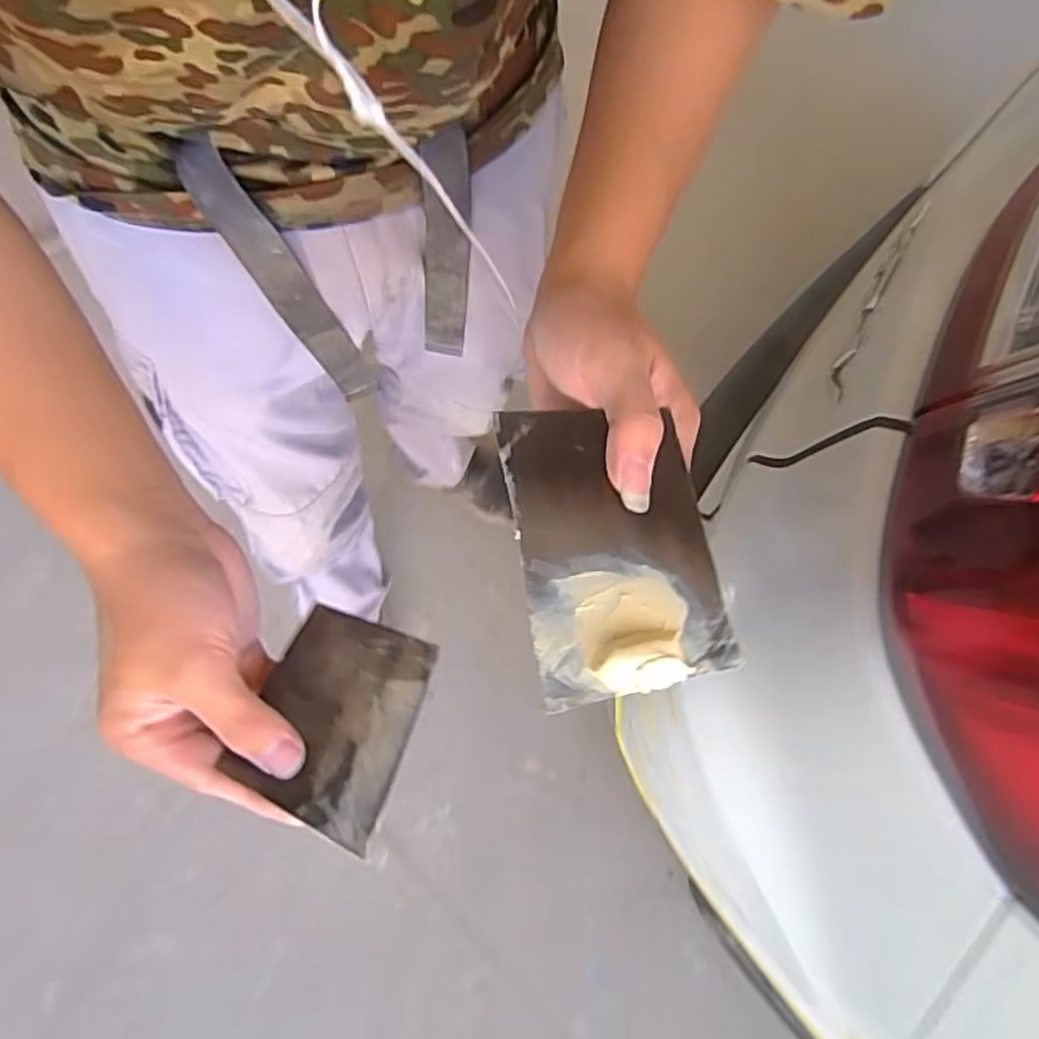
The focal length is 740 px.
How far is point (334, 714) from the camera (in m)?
0.360
